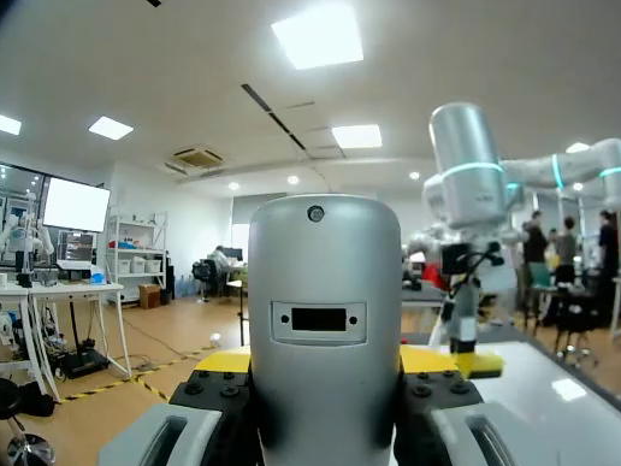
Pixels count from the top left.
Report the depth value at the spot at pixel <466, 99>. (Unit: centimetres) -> 206.1
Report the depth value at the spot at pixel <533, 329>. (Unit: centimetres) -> 182.6
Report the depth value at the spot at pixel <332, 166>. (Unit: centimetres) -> 423.5
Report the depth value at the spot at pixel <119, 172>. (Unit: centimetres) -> 362.7
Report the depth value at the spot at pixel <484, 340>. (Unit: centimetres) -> 58.0
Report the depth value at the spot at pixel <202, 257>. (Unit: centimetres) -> 538.9
